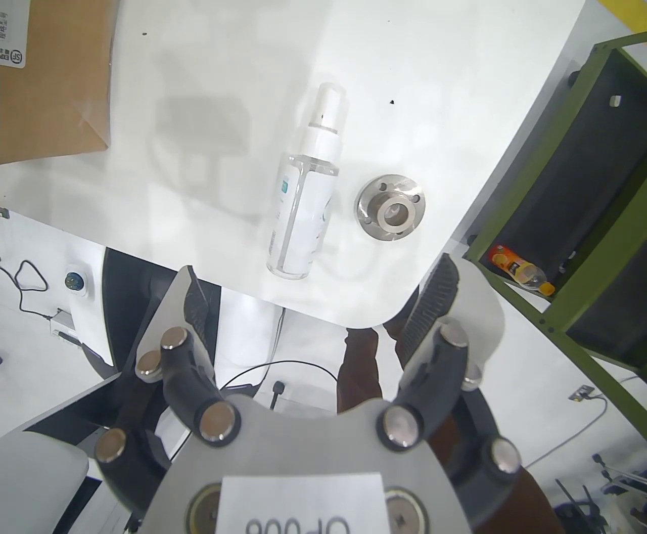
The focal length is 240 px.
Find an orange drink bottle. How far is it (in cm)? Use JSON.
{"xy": [519, 268], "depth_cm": 64.8}
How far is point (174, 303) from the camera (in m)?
0.099
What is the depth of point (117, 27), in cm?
16.2
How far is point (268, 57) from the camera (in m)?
0.169
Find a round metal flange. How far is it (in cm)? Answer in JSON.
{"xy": [388, 207], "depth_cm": 19.2}
